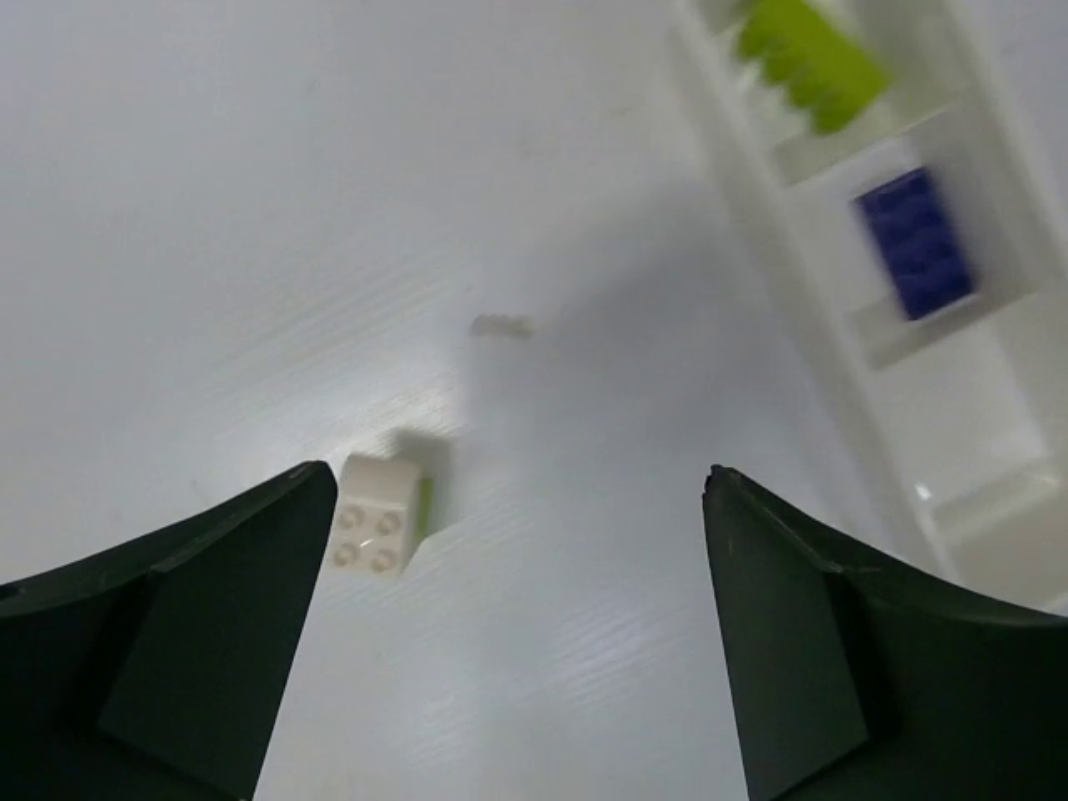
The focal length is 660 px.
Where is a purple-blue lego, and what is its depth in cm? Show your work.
Location: (910, 226)
Edge pixels: (890, 182), (945, 306)
Apparent span = √((945 − 890)² + (306 − 182)²) = 136 px
Physical span ≈ 6.2 cm
Depth = focal length × physical span / apparent span = 660 × 6.2 / 136 = 30.1 cm
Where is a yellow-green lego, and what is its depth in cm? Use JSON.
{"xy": [828, 75], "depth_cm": 27.0}
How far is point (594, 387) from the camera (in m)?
0.322
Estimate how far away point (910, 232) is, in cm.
29.7
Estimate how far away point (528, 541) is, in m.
0.331
